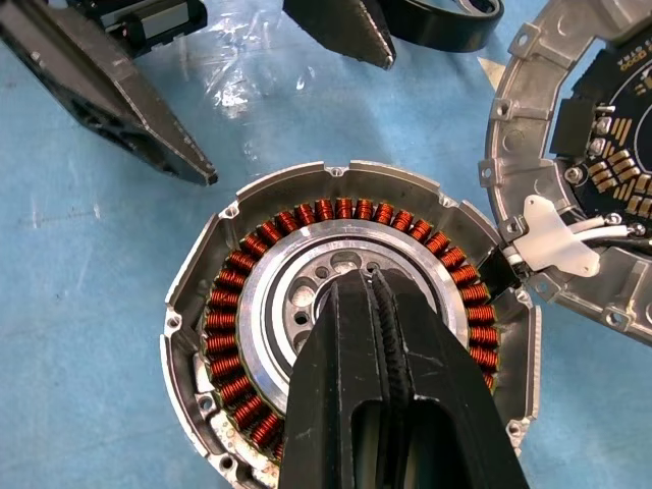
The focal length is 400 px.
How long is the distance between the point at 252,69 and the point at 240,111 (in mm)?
28

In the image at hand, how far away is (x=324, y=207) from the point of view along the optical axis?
0.12 m

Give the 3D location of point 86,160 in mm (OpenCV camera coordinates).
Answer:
(-97, -35, 165)

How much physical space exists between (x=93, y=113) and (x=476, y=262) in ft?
0.37

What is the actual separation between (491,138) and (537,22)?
3.0 cm

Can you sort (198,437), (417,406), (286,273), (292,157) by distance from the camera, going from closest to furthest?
(417,406), (198,437), (286,273), (292,157)

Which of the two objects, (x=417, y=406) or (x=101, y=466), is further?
(x=101, y=466)

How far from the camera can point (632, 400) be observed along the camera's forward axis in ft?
0.42

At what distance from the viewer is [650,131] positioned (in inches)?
3.55

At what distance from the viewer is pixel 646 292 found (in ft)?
0.30

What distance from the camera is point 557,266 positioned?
10.3cm

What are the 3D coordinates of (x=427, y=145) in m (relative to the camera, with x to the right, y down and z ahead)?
(0.047, -0.044, 0.178)

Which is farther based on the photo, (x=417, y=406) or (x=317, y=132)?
(x=317, y=132)

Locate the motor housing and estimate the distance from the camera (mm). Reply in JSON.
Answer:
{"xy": [267, 308], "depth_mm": 108}

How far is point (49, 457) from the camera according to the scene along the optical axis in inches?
4.62

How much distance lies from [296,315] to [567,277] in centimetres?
7.2

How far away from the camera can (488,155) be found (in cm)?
11.6

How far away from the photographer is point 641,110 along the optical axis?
0.09 m
